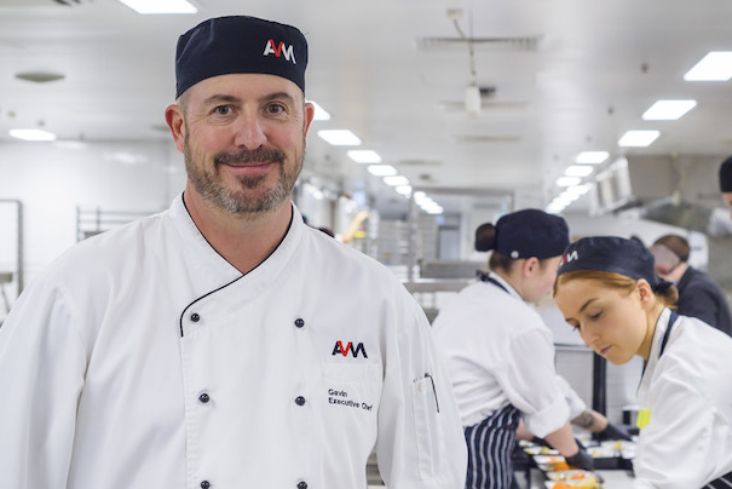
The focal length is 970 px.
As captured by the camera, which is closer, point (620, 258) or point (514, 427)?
point (620, 258)

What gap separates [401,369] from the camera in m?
1.55

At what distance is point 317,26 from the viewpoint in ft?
18.0

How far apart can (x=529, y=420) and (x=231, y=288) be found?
1.78 meters

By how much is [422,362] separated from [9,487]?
2.14 feet

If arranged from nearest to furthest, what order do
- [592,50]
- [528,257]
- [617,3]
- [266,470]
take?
[266,470] < [528,257] < [617,3] < [592,50]

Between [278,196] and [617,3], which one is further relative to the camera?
[617,3]

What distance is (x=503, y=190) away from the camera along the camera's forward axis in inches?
196

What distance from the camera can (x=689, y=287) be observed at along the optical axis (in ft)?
13.2

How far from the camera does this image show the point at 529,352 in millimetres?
2907

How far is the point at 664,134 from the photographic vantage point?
10.1 metres

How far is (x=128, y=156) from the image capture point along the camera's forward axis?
11.6 metres

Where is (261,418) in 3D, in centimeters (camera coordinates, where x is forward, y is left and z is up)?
(141, 15, -25)

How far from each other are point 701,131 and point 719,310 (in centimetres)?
627

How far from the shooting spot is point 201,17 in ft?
17.3

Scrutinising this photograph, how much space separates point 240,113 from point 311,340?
360 millimetres

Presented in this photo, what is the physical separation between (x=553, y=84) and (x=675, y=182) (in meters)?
5.39

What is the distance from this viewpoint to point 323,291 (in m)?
1.53

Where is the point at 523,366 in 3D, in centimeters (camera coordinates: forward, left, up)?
(292, -48, -37)

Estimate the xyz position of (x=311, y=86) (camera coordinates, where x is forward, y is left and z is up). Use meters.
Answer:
(7.42, 0.41, 1.20)

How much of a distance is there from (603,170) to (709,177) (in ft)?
7.64

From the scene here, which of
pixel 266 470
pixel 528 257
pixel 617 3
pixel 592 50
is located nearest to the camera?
pixel 266 470
